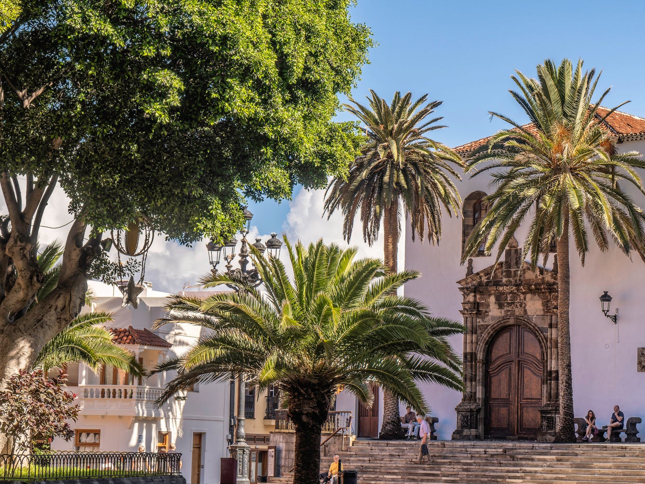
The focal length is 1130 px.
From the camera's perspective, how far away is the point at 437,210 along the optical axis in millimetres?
36294

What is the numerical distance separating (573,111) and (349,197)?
7.72m

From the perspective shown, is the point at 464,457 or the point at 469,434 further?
the point at 469,434

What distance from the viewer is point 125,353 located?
1029 inches

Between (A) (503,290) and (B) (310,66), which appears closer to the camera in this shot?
(B) (310,66)

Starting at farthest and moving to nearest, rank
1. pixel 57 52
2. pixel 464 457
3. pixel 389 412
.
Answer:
pixel 389 412
pixel 464 457
pixel 57 52

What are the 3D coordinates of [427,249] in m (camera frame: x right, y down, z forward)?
(3.63, 0.26, 38.99)

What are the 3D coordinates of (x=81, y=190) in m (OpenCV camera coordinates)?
(-3.76, -0.81, 17.80)

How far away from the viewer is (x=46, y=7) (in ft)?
54.6

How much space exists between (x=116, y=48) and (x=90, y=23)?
2.14ft

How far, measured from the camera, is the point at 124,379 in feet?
120

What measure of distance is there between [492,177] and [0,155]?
75.8ft

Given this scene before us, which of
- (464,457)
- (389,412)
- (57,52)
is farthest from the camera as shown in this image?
(389,412)

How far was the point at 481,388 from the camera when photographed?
1455 inches

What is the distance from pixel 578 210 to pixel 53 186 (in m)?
17.5

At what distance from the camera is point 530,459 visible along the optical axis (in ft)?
96.8

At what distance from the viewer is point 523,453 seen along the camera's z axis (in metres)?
29.9

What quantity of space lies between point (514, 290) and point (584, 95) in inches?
276

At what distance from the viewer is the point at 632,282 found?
3452 cm

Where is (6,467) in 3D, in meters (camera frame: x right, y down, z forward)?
(-4.85, 3.45, 17.66)

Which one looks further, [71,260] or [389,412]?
[389,412]

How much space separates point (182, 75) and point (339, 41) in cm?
372

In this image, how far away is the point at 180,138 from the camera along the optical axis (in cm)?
1732
